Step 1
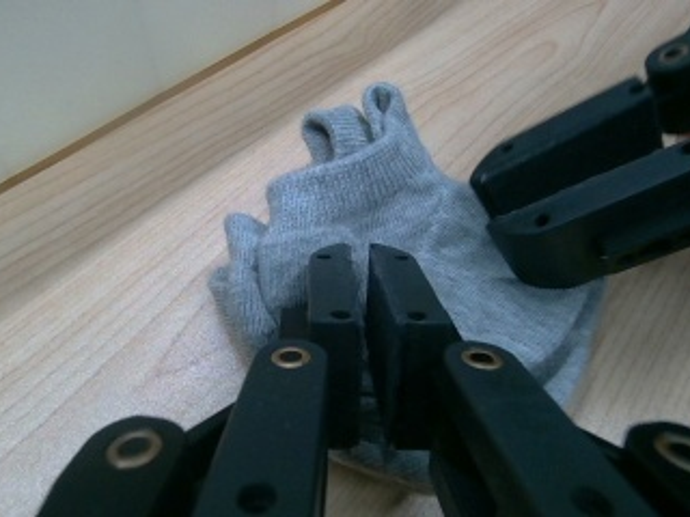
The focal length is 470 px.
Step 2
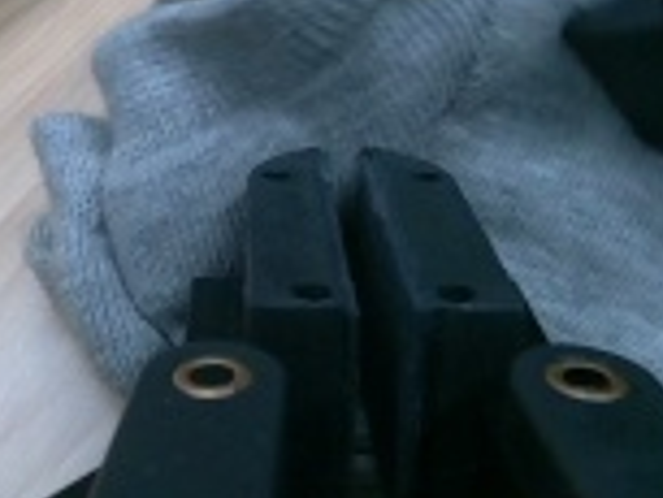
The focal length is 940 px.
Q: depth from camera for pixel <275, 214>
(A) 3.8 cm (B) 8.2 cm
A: B
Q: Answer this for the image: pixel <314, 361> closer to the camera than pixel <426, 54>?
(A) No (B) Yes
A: B
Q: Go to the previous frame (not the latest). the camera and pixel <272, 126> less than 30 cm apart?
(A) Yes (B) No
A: A
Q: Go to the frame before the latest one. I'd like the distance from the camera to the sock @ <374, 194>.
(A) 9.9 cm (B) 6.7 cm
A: A
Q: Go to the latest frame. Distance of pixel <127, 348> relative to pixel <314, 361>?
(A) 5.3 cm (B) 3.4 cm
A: B
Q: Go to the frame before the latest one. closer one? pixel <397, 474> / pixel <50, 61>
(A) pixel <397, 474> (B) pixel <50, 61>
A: A
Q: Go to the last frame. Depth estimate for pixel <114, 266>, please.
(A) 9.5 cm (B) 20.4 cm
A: A
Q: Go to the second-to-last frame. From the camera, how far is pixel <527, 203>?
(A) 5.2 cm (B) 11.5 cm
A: B
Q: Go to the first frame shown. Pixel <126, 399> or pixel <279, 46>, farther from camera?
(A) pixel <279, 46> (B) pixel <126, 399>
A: A
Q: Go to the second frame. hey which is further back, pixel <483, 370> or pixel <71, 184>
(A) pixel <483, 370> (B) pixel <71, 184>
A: B
